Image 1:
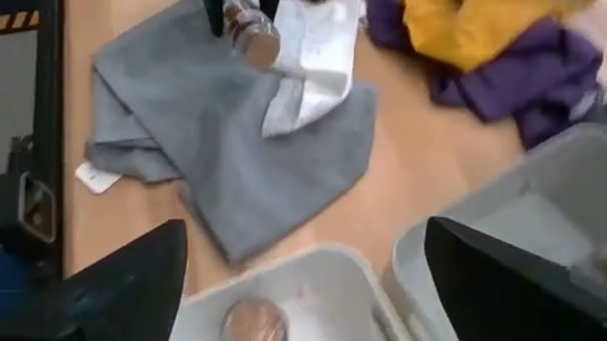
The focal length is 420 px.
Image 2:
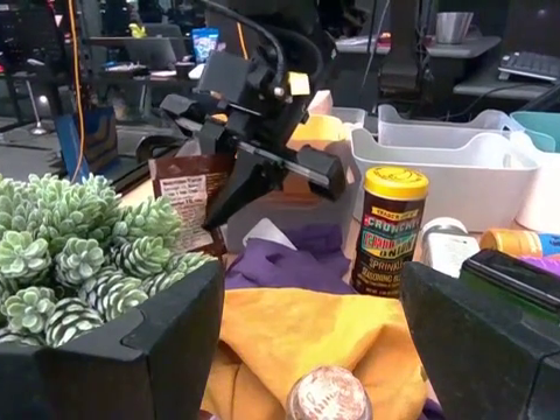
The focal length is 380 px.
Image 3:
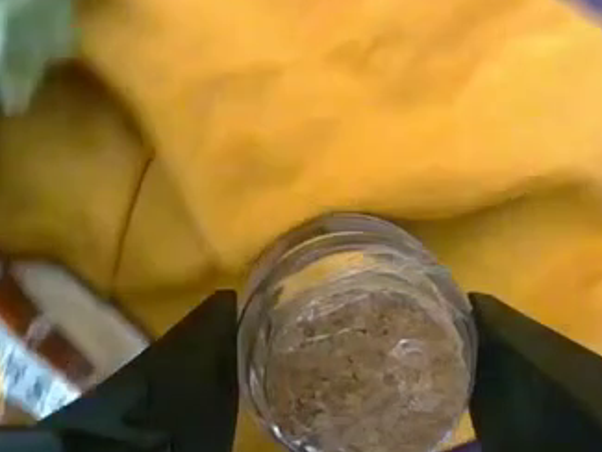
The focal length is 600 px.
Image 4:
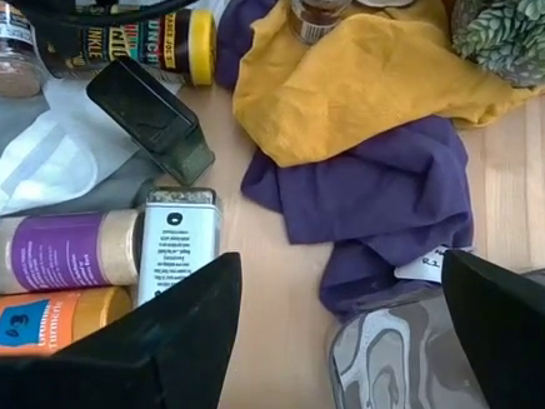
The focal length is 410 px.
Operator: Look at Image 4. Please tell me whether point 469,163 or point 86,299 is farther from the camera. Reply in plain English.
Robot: Point 469,163 is the more distant one.
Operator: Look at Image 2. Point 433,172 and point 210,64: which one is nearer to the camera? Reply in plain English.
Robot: The closer one is point 210,64.
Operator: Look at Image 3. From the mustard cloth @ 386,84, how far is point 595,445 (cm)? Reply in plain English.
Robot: Estimated: 9.5 centimetres.
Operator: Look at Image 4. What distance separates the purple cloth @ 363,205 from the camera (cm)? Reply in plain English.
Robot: About 26.6 centimetres.
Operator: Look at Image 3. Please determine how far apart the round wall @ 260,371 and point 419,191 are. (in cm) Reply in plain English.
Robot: Just about 6.9 centimetres.
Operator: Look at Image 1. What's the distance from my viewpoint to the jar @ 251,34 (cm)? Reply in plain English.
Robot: Around 32.2 centimetres.
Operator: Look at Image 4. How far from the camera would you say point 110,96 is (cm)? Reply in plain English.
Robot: 21.9 centimetres or so.
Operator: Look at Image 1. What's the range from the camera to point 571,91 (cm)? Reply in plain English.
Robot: Point 571,91 sits about 39.8 centimetres away.
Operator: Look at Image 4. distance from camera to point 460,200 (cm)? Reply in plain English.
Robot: That's 24.2 centimetres.
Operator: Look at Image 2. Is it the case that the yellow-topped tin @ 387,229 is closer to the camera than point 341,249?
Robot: Yes
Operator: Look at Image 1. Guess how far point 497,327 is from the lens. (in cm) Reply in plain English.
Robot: The camera is 8.6 centimetres from point 497,327.
